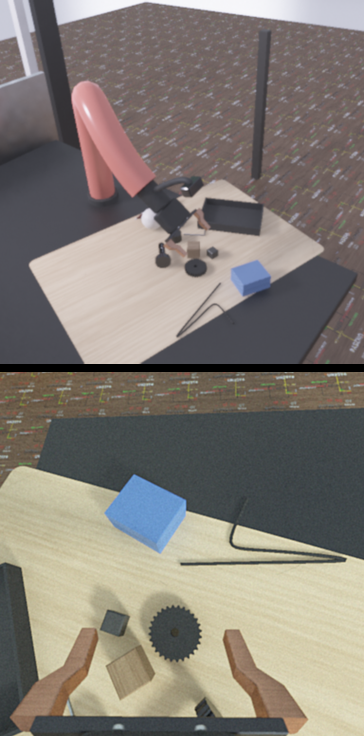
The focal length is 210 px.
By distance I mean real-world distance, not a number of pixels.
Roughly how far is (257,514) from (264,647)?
146mm

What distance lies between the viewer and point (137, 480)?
9.17 inches

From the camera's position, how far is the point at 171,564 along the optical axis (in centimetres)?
24.0

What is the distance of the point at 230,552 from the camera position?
0.244 meters

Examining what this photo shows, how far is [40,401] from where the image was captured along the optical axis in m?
1.199

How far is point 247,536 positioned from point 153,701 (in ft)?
0.646

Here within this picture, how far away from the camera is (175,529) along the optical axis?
248 mm

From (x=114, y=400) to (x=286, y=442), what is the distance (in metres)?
1.276

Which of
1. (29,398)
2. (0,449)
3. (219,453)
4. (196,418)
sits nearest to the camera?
(219,453)

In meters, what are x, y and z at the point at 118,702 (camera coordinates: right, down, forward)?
(-0.061, 0.144, 0.199)

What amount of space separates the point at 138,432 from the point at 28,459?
3.721 ft

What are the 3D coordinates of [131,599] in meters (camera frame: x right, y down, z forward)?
(-0.056, 0.050, 0.229)

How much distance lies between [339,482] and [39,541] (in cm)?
37.6

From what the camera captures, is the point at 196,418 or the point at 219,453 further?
the point at 196,418

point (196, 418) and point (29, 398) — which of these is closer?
point (196, 418)

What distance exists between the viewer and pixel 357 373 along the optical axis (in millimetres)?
1178

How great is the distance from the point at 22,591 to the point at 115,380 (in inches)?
58.87

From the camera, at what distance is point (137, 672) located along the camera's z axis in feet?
0.588

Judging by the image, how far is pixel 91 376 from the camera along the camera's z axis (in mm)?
1252

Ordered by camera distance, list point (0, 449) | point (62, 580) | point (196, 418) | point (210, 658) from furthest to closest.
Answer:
point (0, 449)
point (196, 418)
point (62, 580)
point (210, 658)

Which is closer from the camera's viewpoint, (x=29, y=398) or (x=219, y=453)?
(x=219, y=453)

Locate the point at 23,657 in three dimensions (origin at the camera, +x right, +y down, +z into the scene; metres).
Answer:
(-0.157, 0.103, 0.195)

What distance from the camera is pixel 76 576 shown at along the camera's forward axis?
23.7 cm
